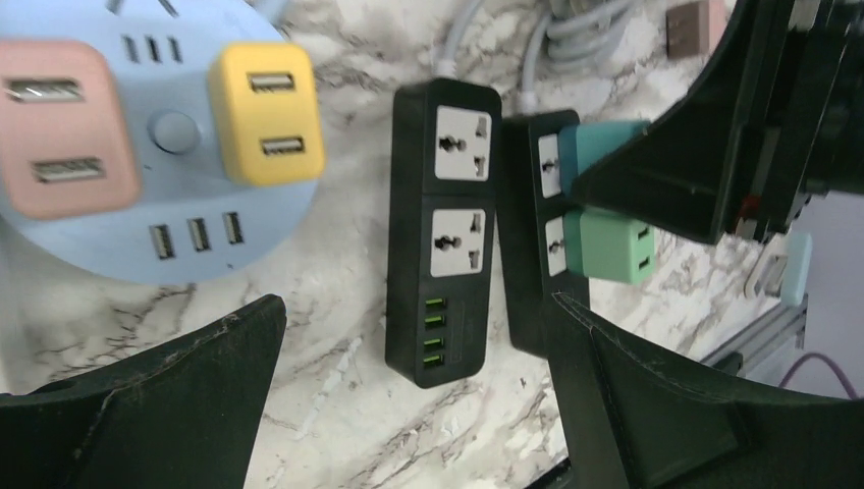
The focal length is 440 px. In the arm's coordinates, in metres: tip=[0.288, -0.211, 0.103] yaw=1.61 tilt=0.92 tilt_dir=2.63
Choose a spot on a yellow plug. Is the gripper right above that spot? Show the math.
Yellow plug: pixel (262, 78)
Going straight down, the gripper lands at: (319, 269)
Offset right in the picture ≈ -0.044 m
Offset up in the picture ≈ 0.069 m
Picture right, in the arm's axes = (cos(yaw), sin(yaw)) = (cos(1.61), sin(1.61)) = (-0.039, 0.999)
Picture up, in the arm's axes = (-sin(yaw), cos(yaw)) = (-0.999, -0.039)
Move = offset right · picture right + offset up · picture up = -0.044 · (-0.039, 0.999) + 0.069 · (-0.999, -0.039) = (-0.067, -0.047) m
Goal = tip + move = (0.288, -0.211) + (-0.067, -0.047) = (0.221, -0.258) m
Distance to move = √((-0.067)² + (-0.047)²) = 0.082 m
Lined up (within 0.02 m)? 0.082 ≥ 0.02, so no
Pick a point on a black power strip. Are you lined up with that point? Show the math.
Black power strip: pixel (445, 109)
Going straight down, the gripper lands at: (319, 269)
Offset right in the picture ≈ 0.052 m
Offset up in the picture ≈ 0.077 m
Picture right, in the arm's axes = (cos(yaw), sin(yaw)) = (cos(1.61), sin(1.61)) = (-0.039, 0.999)
Picture up, in the arm's axes = (-sin(yaw), cos(yaw)) = (-0.999, -0.039)
Move = offset right · picture right + offset up · picture up = 0.052 · (-0.039, 0.999) + 0.077 · (-0.999, -0.039) = (-0.079, 0.049) m
Goal = tip + move = (0.288, -0.211) + (-0.079, 0.049) = (0.209, -0.162) m
Distance to move = √((-0.079)² + 0.049²) = 0.093 m
Lined up (within 0.02 m)? 0.093 ≥ 0.02, so no
